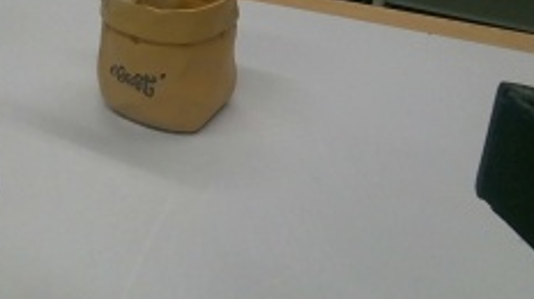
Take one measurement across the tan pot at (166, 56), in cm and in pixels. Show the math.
True size ≈ 7.6 cm
Edge pixels: (100, 45), (234, 50)
Apparent size = √((234 - 100)² + (50 - 45)²) = 134 px
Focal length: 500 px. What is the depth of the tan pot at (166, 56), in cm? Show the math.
Depth = focal length × true size / apparent size = 500 × 7.6 / 134 = 28.4 cm
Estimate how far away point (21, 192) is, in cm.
25.0
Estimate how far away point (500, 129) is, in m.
0.083
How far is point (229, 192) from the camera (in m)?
0.250
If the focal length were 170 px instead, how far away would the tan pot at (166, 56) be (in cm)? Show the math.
Depth = focal length × true size / apparent size = 170 × 7.6 / 134 = 9.6 cm
